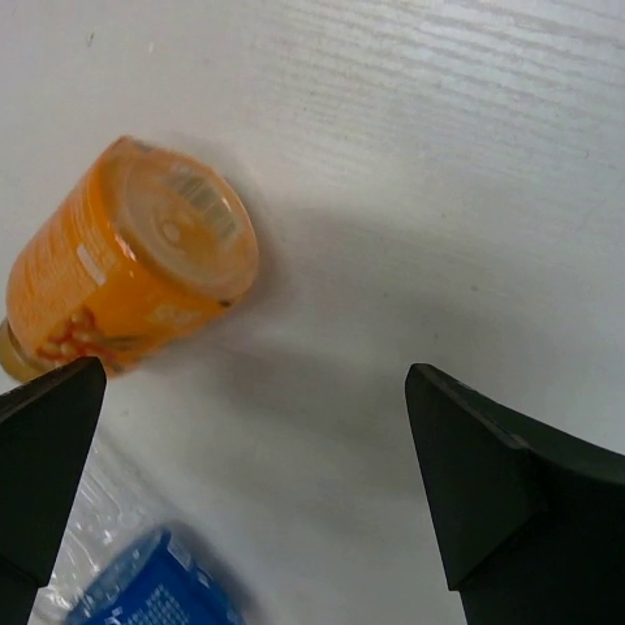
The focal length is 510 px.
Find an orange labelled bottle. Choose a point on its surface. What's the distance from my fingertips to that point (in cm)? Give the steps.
Where the fingertips would meet: at (253, 377), depth ~ 14.9 cm
Orange labelled bottle: at (146, 254), depth ~ 14.6 cm
Forward = object depth - fingertip depth = 14.6 - 14.9 = -0.3 cm
Right of the fingertips ~ -3.1 cm
Down from the fingertips ~ -3.5 cm
Total distance = sqrt(forward**2 + right**2 + down**2) = sqrt((-0.3)**2 + (-3.1)**2 + (-3.5)**2) = 4.7 cm
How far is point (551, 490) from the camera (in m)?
0.07
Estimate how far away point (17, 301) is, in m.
0.18
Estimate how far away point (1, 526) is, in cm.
9.7
